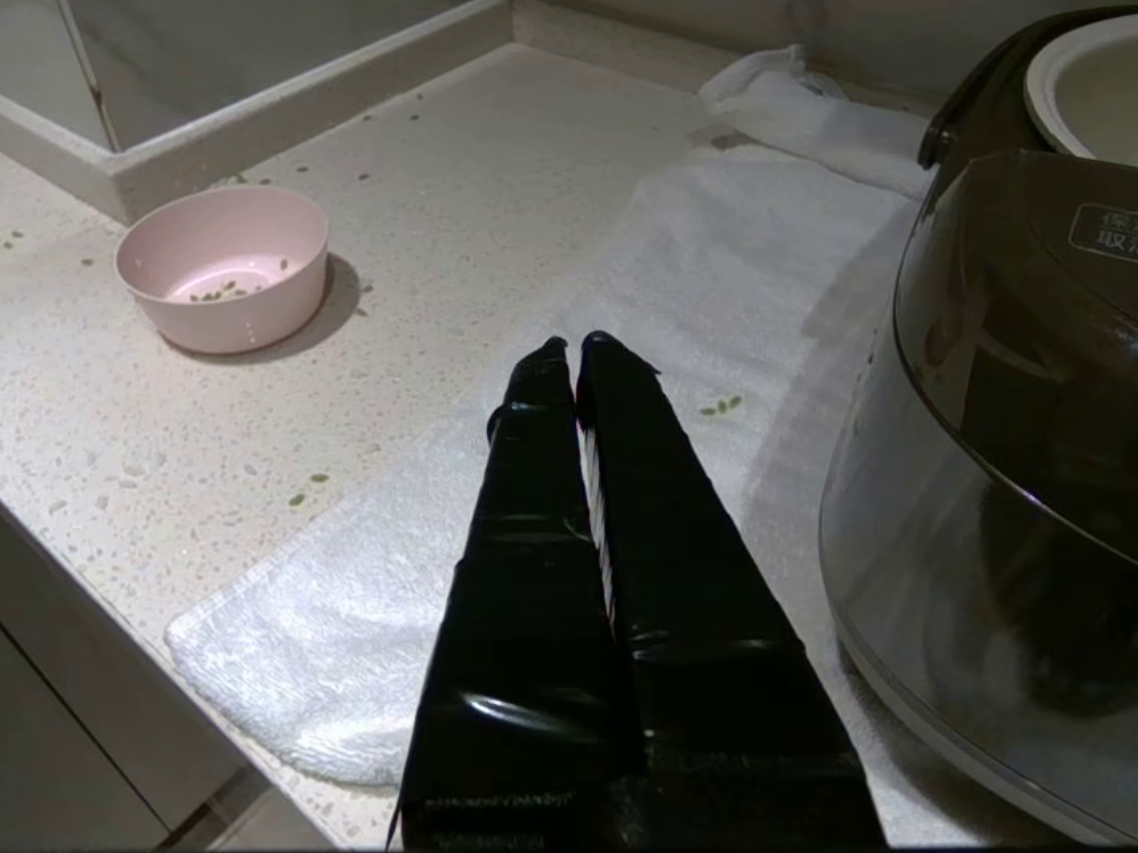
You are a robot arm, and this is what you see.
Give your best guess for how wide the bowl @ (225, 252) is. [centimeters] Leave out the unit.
12.1
